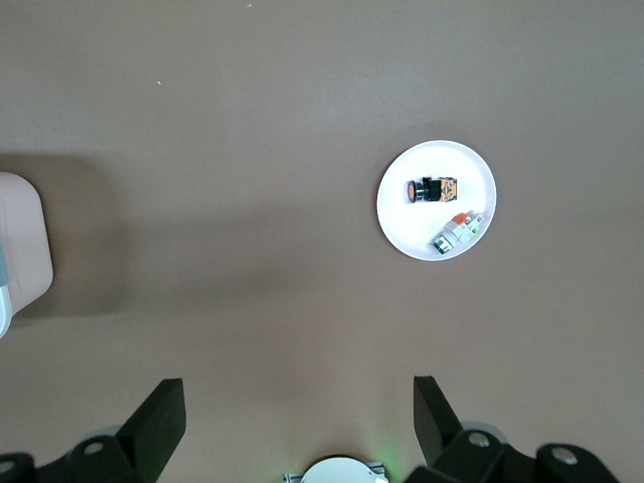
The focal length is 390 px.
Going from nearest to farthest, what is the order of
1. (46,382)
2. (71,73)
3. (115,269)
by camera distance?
(71,73), (115,269), (46,382)

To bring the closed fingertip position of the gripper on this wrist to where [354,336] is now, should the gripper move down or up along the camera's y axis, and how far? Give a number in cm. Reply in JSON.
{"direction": "down", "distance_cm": 9.9}

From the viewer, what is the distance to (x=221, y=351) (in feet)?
2.159

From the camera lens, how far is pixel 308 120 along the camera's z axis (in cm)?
57.5

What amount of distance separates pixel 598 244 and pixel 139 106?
0.752 meters

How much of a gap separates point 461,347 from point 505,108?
1.302 ft

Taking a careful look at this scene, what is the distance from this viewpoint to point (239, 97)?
1.848ft

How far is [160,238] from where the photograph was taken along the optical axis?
0.608 metres

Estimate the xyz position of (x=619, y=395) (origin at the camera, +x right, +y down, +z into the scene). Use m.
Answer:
(0.543, 0.281, 0.710)

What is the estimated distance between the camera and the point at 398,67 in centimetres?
56.3

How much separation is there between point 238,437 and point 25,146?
1.920ft

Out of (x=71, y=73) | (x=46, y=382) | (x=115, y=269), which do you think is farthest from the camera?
(x=46, y=382)

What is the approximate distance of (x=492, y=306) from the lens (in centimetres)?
65.8

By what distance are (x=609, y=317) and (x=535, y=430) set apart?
24.7 centimetres

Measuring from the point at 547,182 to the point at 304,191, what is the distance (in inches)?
15.13

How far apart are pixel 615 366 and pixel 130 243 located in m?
0.862

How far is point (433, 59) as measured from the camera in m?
0.562

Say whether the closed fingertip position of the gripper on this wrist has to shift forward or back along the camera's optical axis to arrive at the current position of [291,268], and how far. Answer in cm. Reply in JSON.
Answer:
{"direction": "forward", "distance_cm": 46.4}

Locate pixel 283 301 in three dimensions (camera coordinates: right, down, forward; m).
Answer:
(-0.067, 0.096, 0.640)

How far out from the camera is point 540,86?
0.576 m

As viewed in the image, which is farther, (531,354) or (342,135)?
(531,354)

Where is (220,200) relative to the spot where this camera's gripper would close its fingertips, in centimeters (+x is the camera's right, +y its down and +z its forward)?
(-14.8, -12.5, 43.4)

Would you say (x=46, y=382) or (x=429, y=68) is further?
(x=46, y=382)

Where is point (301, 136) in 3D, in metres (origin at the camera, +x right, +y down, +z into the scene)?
(-0.034, -0.159, 0.580)

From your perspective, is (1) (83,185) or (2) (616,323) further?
(2) (616,323)

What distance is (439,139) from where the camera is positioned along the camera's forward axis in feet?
1.935

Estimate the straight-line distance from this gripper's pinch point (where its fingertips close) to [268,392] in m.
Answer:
0.561
